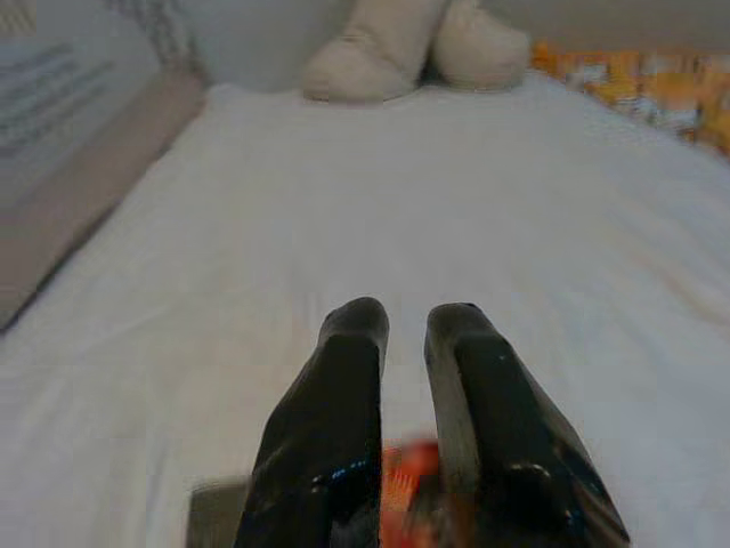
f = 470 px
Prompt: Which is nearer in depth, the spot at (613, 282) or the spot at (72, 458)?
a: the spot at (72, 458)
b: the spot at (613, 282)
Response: a: the spot at (72, 458)

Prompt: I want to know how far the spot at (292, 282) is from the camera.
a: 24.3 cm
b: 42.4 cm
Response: b: 42.4 cm

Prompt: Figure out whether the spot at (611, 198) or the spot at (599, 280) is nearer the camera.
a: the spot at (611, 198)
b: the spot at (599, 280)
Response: b: the spot at (599, 280)

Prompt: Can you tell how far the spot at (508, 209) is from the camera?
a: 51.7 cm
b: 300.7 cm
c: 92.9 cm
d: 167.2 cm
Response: a: 51.7 cm

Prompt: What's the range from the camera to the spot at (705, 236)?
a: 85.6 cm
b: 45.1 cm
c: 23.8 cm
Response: b: 45.1 cm

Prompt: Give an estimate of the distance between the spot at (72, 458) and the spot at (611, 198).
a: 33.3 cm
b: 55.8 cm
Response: b: 55.8 cm

